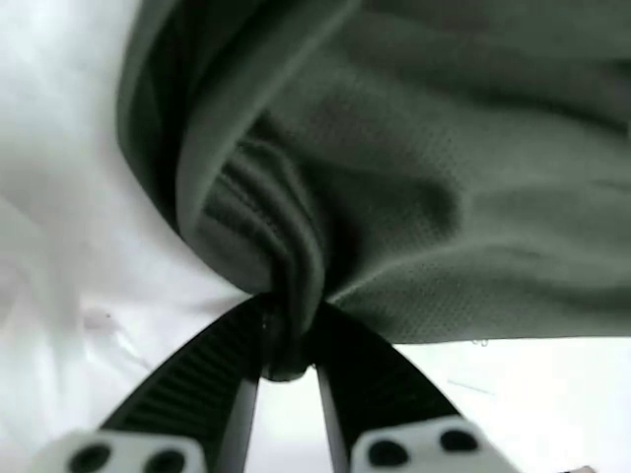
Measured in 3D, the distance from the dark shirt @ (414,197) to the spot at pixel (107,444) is 85 mm.
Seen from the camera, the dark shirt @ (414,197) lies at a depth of 114 mm.
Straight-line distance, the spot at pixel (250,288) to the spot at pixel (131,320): 35 mm.
